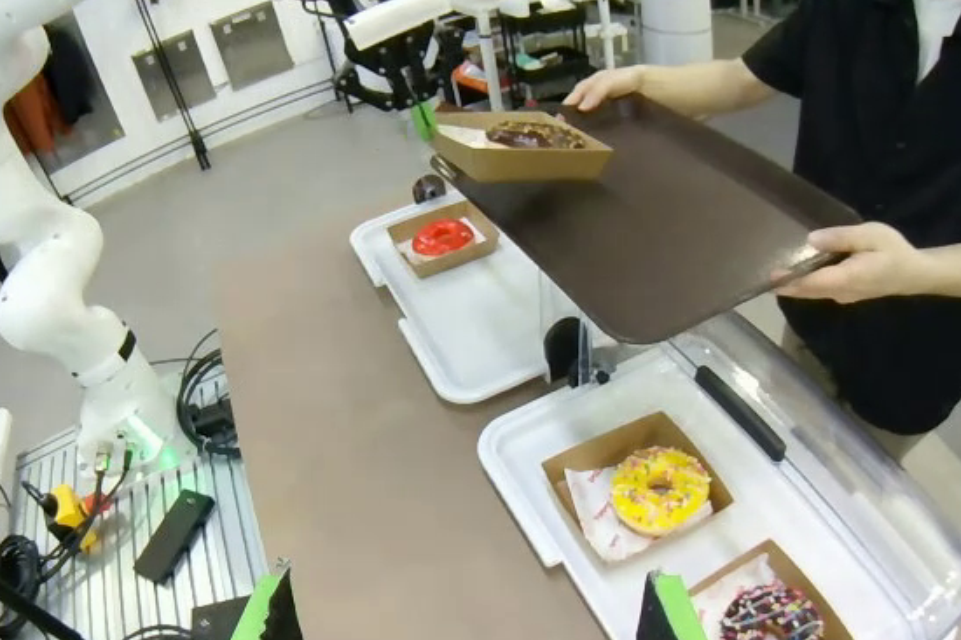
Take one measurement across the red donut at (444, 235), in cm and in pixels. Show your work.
Actual size ≈ 8.8 cm
Edges: (413, 238), (472, 238)
Size in pixels = 472 - 413 = 59 px
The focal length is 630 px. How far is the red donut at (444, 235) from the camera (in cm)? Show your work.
Distance from the camera = focal length * actual size / size in pixels = 630 * 8.8 / 59 = 94.0 cm
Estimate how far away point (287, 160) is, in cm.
360.4
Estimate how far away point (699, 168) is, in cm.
55.6
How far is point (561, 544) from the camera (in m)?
0.576
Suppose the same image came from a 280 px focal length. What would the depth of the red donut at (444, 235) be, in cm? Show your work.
Distance from the camera = focal length * actual size / size in pixels = 280 * 8.8 / 59 = 41.8 cm
